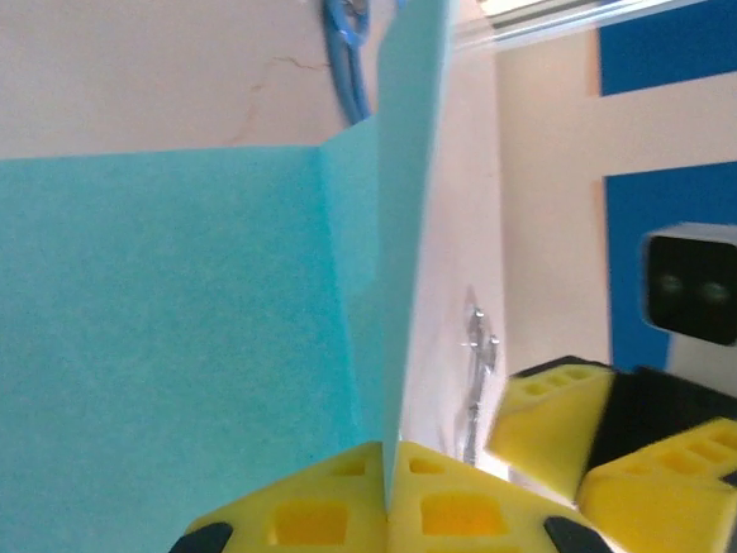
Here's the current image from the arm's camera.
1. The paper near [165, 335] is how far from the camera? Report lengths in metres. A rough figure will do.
0.20
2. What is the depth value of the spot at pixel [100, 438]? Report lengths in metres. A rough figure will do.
0.17
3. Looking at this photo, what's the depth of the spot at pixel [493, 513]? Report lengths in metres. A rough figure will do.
0.07
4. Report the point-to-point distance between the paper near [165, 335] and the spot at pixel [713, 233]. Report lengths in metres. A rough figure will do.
0.22
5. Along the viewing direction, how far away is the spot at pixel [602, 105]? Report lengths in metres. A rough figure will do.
0.66
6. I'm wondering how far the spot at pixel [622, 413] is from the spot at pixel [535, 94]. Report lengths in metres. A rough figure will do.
0.61
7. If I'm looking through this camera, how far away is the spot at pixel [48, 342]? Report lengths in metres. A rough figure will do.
0.16
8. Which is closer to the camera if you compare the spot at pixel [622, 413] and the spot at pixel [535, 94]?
spot at pixel [622, 413]
